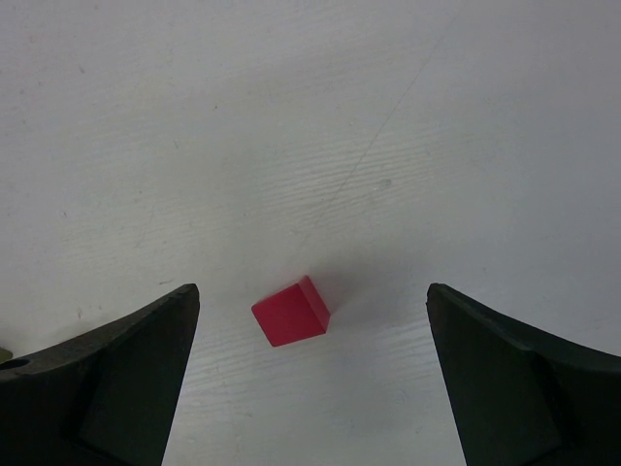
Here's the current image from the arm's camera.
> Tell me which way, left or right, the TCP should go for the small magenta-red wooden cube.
Left.
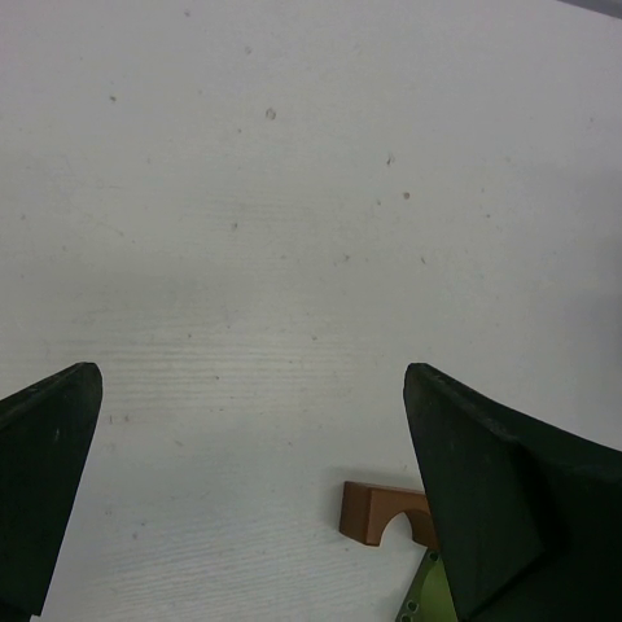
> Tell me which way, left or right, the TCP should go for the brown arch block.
Right.
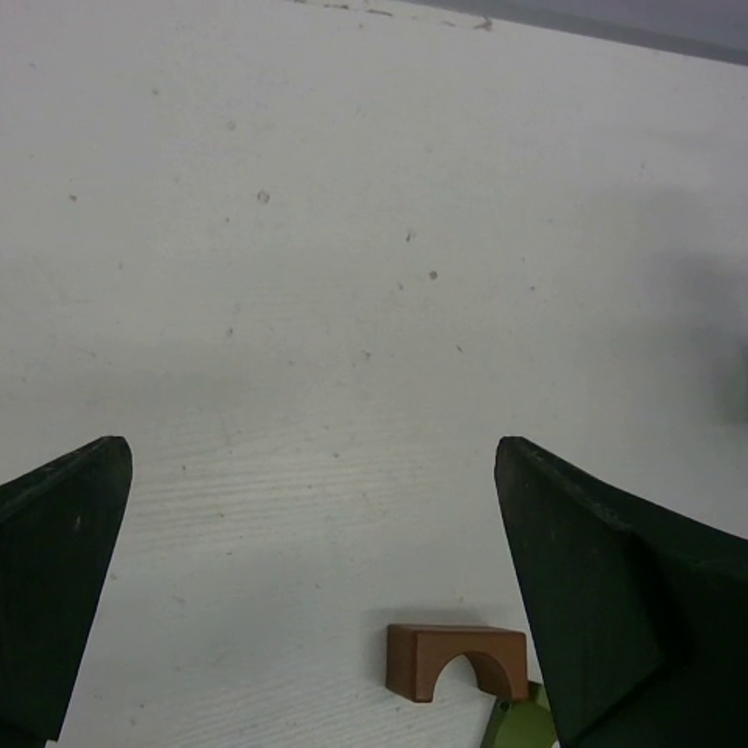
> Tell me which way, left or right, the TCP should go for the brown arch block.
Right.
